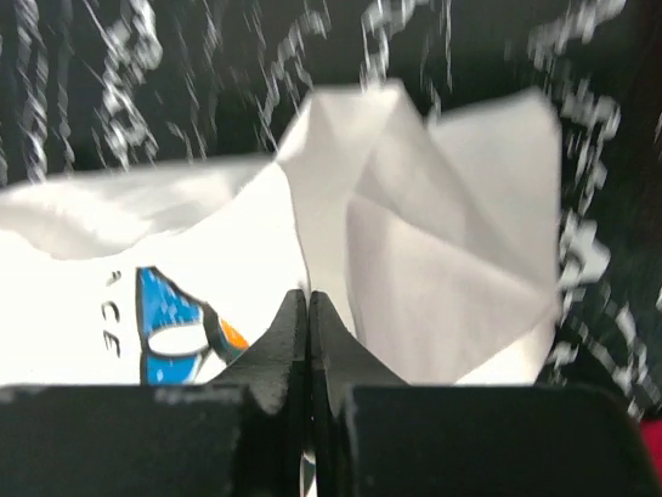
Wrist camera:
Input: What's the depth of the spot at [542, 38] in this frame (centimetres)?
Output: 27.6
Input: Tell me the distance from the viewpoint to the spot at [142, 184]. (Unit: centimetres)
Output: 38.3
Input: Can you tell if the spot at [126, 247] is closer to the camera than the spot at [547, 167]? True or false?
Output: false
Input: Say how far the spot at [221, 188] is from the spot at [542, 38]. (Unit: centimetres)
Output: 23.3
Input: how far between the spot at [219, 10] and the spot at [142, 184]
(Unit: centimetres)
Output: 14.8
